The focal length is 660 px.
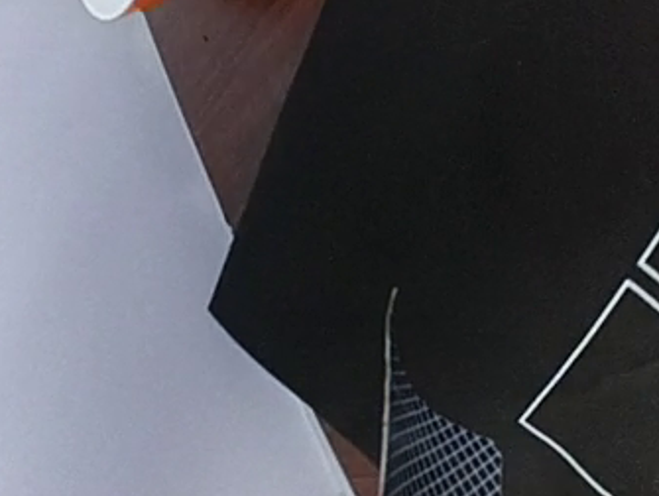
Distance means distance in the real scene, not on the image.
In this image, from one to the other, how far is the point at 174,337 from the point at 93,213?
3.66 inches

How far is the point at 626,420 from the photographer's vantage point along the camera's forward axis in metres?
0.195

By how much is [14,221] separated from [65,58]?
13.8 centimetres

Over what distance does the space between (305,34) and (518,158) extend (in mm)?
122

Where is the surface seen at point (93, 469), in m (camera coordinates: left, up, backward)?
(0.123, -0.115, -0.318)

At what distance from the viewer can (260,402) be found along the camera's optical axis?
1.263ft

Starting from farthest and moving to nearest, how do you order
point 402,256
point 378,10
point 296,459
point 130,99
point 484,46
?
point 130,99 > point 296,459 > point 402,256 > point 378,10 > point 484,46

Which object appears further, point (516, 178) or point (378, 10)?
point (378, 10)

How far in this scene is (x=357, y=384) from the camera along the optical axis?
0.279 meters

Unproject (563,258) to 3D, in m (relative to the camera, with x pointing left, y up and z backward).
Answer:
(-0.073, -0.004, -0.199)

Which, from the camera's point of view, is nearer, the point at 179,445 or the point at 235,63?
the point at 235,63

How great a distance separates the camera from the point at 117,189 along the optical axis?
1.350 feet

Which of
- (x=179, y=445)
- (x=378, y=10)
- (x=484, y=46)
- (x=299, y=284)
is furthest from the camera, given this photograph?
(x=179, y=445)

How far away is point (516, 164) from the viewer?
0.203m

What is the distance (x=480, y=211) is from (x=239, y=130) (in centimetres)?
15.6

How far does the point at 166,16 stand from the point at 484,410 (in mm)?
282

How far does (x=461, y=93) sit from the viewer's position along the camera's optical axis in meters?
0.211

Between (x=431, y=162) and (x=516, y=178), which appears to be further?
(x=431, y=162)

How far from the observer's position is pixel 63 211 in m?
0.385

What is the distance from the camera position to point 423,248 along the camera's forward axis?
0.786ft

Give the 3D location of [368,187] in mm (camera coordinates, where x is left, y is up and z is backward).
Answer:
(-15, 23, -249)

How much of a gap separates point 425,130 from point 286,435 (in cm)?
22.5

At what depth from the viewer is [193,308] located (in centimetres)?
39.9
